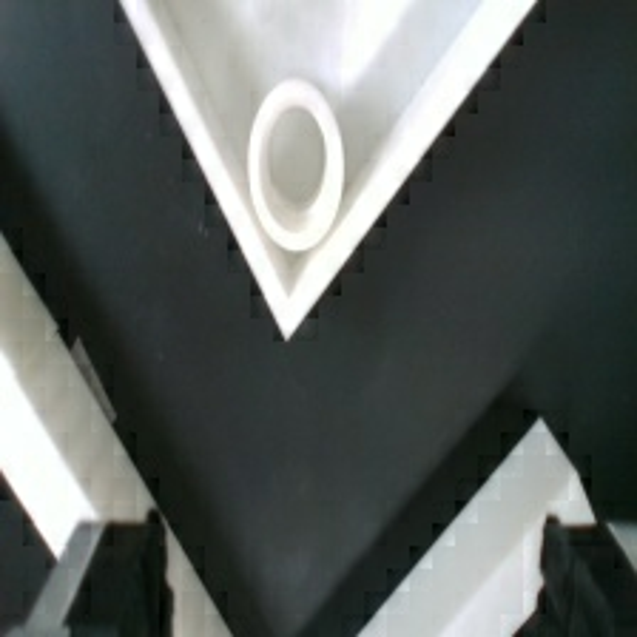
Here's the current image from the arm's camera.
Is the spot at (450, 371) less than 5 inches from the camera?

No.

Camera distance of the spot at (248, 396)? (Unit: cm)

19.2

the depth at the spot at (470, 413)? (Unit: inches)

7.7

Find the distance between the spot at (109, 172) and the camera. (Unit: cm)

17.3

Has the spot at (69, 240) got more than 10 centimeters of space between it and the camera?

Yes.

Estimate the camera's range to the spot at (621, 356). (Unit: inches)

7.6

